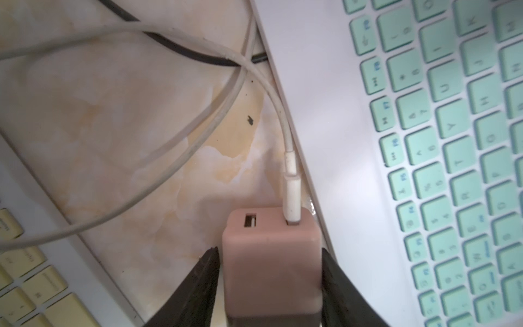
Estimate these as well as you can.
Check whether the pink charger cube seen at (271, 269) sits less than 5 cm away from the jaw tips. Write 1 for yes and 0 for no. 1
